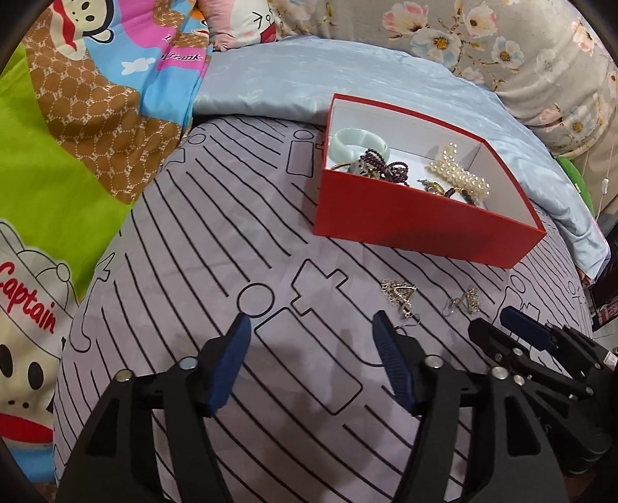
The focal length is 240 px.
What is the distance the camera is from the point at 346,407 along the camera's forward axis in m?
0.125

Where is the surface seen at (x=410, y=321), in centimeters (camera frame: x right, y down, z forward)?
(7.5, 5.2, 16.1)

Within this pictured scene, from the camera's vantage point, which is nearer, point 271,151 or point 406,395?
point 406,395

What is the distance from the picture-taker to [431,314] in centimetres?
16.5

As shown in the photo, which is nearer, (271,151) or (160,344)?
(160,344)

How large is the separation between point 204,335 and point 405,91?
0.546m

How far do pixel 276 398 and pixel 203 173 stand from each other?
0.223 meters

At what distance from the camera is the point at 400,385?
2.95 inches

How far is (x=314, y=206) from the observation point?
0.705ft

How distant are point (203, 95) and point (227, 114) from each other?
5.4cm

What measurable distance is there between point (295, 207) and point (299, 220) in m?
0.016

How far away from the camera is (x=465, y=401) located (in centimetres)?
6.0

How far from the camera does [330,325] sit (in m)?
0.155

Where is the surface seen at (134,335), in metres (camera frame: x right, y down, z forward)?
(-0.123, 0.059, 0.128)

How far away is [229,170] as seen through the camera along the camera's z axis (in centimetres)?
23.4

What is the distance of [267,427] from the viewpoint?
0.372 ft

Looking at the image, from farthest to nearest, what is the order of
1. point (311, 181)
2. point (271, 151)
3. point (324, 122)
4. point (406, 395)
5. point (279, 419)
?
point (324, 122) → point (271, 151) → point (311, 181) → point (279, 419) → point (406, 395)

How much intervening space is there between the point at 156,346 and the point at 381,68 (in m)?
0.779

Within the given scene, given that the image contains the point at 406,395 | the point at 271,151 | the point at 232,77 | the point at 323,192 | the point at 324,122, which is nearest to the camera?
the point at 406,395

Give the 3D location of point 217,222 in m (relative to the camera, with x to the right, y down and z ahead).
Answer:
(-0.077, -0.025, 0.192)

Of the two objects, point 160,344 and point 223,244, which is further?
point 223,244

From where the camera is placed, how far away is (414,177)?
26.3 cm

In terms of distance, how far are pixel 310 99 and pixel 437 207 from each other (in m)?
0.241
